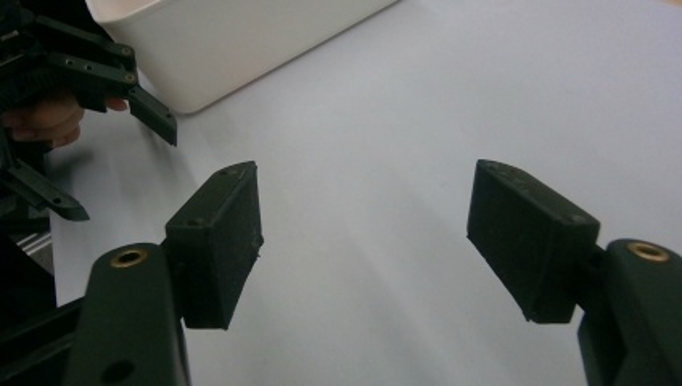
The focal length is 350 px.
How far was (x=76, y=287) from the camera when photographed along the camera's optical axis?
0.232m

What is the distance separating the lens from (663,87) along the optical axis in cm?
23.1

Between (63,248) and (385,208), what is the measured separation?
0.237 meters

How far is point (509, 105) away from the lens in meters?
0.248

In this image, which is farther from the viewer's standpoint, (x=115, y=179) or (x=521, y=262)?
(x=115, y=179)

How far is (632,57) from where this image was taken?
0.823 feet

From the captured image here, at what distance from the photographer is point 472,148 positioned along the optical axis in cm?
23.1

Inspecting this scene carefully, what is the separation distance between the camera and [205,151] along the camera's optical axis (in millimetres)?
284

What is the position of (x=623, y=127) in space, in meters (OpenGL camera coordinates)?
(0.180, 0.042, -0.219)

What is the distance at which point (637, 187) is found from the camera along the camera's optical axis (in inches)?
7.69

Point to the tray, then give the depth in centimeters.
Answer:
(234, 41), 28.3 centimeters

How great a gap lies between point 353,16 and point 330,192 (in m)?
0.195

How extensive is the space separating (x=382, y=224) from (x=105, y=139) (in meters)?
0.276

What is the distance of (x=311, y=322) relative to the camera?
0.612 feet

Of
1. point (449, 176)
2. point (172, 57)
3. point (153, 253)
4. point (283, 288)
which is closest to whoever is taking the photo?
point (153, 253)

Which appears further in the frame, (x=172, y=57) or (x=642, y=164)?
(x=172, y=57)

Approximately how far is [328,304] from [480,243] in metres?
0.110

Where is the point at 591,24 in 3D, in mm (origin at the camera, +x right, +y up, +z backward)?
(203, 136, -279)
